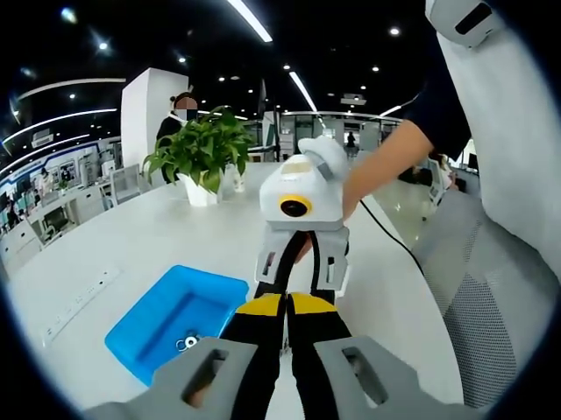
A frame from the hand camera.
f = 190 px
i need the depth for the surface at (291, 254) around 7.2 inches
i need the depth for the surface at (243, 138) around 21.9 inches
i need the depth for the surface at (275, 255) around 7.1 inches
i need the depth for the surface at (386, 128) around 189.9 inches
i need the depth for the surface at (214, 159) around 19.9 inches
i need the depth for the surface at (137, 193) around 72.1 inches
